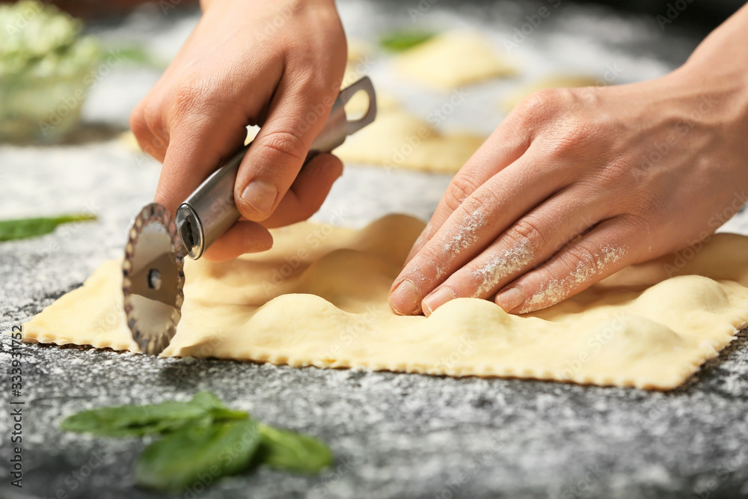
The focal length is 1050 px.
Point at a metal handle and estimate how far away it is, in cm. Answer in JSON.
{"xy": [220, 184], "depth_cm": 45.4}
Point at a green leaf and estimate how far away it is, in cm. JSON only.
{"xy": [151, 417], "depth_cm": 39.5}
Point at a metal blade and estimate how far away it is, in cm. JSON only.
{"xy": [153, 279], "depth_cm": 42.4}
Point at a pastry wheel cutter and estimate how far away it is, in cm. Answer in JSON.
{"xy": [198, 233], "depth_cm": 45.0}
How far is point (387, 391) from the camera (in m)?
0.421
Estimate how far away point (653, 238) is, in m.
0.482
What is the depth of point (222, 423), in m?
0.394
